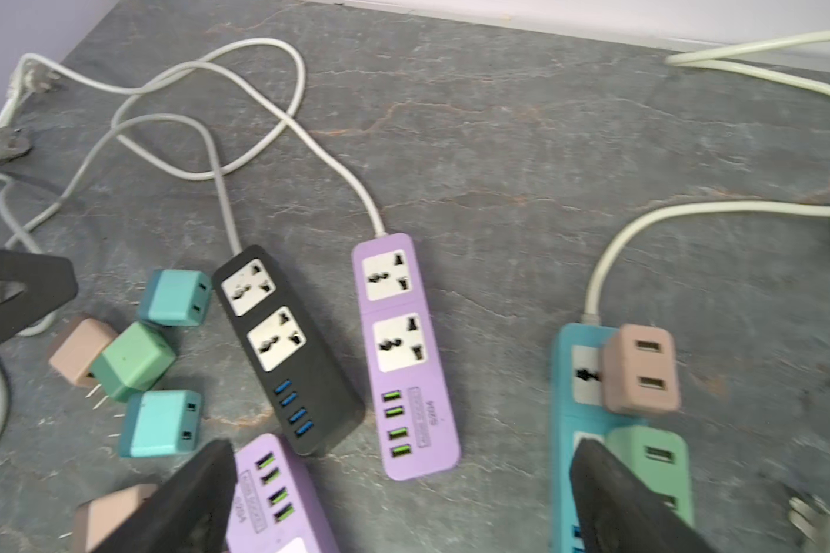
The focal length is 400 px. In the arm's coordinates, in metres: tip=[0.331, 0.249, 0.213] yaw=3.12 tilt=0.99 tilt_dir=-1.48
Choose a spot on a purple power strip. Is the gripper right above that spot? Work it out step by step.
Purple power strip: pixel (420, 449)
Going straight down, the gripper lands at: (440, 470)
Offset right in the picture ~ -0.012 m
Offset up in the picture ~ 0.012 m
Picture right, in the arm's axes = (cos(yaw), sin(yaw)) = (cos(3.12), sin(3.12)) = (-1.000, 0.022)
Picture up, in the arm's axes = (-sin(yaw), cos(yaw)) = (-0.022, -1.000)
Move = offset right * picture right + offset up * picture up = -0.012 * (-1.000, 0.022) + 0.012 * (-0.022, -1.000) = (0.012, -0.012) m
Target = tip + move = (0.331, 0.249) + (0.012, -0.012) = (0.343, 0.237) m
Length of the move = sqrt(0.012**2 + (-0.012)**2) = 0.017 m
Lined up (within 0.02 m)? 0.017 < 0.02, so yes
